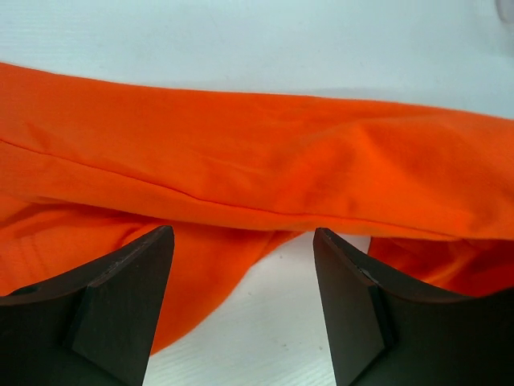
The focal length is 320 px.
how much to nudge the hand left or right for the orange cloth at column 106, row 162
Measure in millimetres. 89 mm left.
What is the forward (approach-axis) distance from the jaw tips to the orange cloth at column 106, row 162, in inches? 2.4 in.
